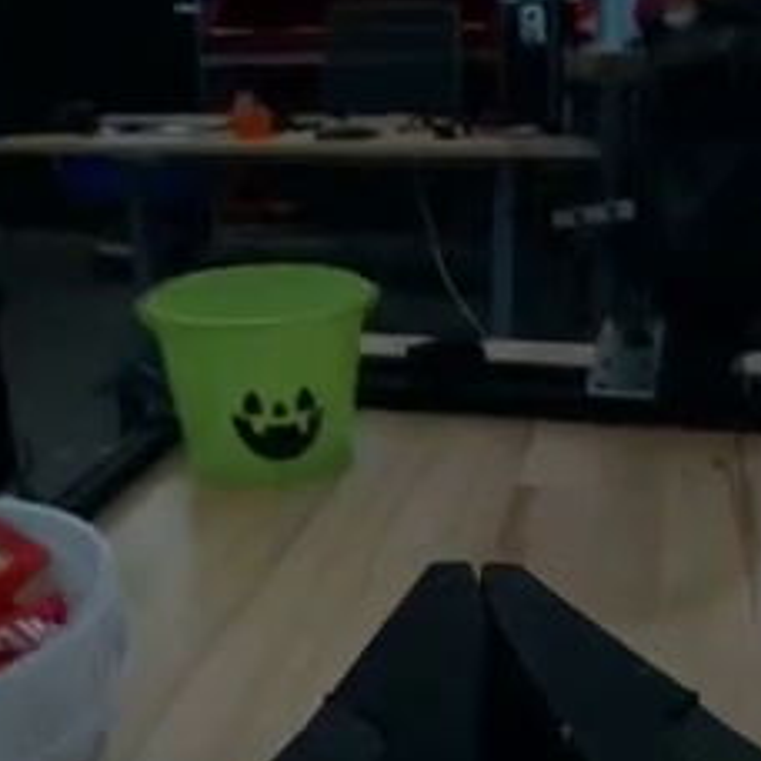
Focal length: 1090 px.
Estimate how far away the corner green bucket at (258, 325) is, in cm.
69.4
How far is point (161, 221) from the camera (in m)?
3.430
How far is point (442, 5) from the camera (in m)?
3.217
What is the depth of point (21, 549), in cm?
40.6
